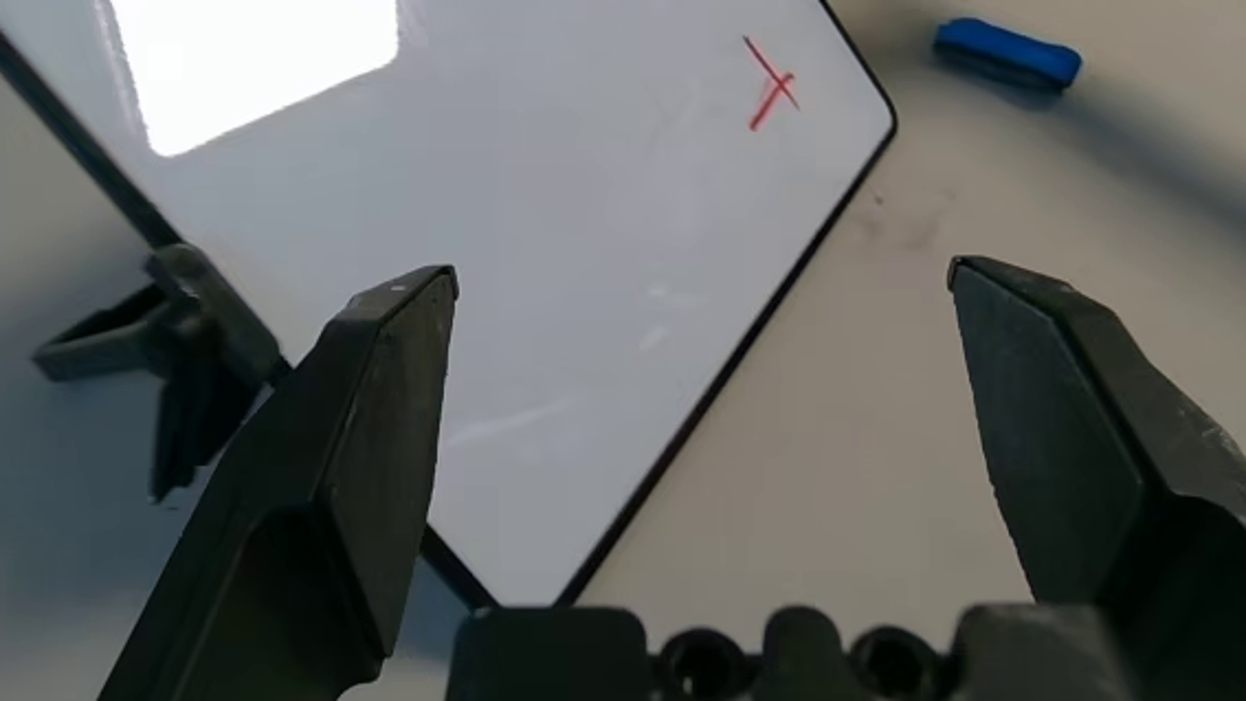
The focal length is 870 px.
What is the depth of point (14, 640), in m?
0.200
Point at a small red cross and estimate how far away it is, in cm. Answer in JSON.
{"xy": [783, 80], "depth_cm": 35.7}
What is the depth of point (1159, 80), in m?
0.469
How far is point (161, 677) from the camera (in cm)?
6.4
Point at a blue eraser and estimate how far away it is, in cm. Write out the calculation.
Location: (1003, 56)
Endpoints: (936, 34), (1073, 76)
Apparent size = sqrt((1073 - 936)^2 + (76 - 34)^2) = 143 px
Real size: about 7.0 cm
Distance from the camera = focal length * real size / apparent size = 870 * 7.0 / 143 = 42.6 cm
